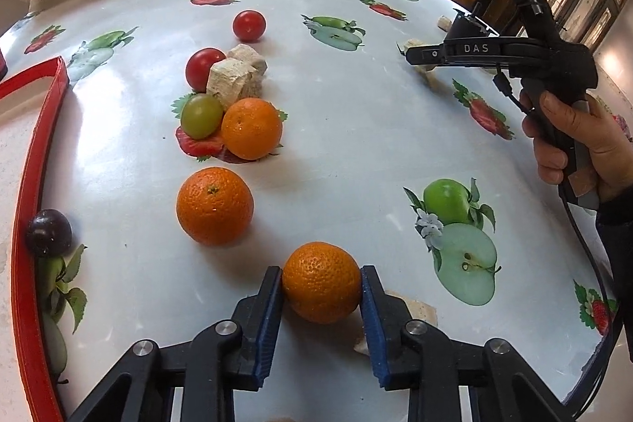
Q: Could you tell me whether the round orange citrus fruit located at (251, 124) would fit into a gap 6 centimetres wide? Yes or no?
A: Yes
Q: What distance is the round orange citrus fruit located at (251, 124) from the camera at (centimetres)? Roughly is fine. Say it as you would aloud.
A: Fourteen centimetres
